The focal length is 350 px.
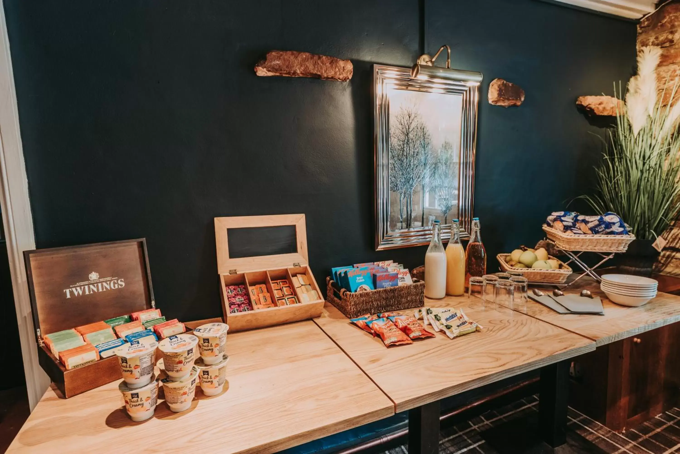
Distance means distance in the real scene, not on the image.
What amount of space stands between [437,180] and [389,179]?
0.31 metres

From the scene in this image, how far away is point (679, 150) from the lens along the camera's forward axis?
2178mm

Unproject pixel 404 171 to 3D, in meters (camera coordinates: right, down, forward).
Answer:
(0.34, -0.29, 1.84)

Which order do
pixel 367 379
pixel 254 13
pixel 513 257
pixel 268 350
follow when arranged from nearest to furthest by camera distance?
pixel 367 379 < pixel 268 350 < pixel 254 13 < pixel 513 257

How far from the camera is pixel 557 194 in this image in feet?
7.80

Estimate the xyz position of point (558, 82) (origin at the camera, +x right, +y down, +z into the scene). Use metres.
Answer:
(1.43, -0.95, 2.29)

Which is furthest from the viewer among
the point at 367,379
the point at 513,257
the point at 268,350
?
the point at 513,257

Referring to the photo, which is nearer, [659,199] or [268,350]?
[268,350]

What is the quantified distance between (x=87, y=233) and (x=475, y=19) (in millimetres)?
2209

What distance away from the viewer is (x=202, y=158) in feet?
4.91

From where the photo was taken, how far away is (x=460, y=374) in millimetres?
1062

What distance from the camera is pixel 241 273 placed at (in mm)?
1505

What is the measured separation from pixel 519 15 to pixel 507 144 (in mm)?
771

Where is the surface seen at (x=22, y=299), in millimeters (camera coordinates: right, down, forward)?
(-1103, 251, 1217)

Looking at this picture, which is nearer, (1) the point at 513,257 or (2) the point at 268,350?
(2) the point at 268,350

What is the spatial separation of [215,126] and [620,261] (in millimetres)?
2344

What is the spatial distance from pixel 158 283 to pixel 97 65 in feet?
2.87

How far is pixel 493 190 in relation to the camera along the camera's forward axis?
2156 millimetres

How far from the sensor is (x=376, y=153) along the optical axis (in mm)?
1762

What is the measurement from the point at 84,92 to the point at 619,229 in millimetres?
2478

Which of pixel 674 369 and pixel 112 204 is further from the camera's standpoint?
pixel 674 369

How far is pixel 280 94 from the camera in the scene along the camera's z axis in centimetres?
160

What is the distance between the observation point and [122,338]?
1.11 metres
